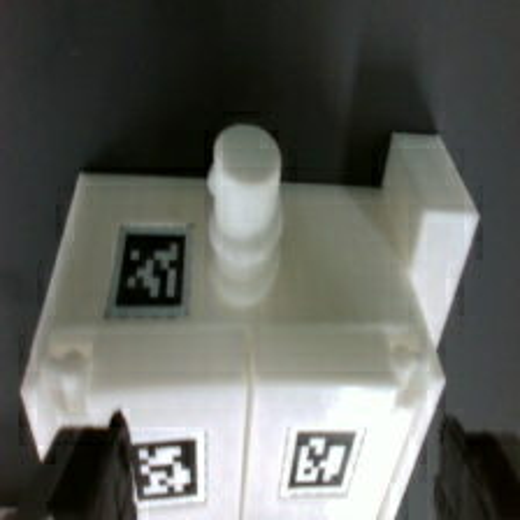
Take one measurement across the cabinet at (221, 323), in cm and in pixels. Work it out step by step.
True size: about 14.2 cm
Endpoints: (42, 314), (440, 335)
Size in pixels = sqrt((440 - 42)^2 + (335 - 314)^2) = 399 px
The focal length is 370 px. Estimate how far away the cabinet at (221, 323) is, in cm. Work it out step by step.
Depth = focal length * true size / size in pixels = 370 * 14.2 / 399 = 13.2 cm
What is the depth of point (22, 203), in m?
0.14
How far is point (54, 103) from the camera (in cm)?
12.8
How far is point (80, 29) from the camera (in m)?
0.12
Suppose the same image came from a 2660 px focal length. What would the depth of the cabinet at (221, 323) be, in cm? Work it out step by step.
Depth = focal length * true size / size in pixels = 2660 * 14.2 / 399 = 94.7 cm
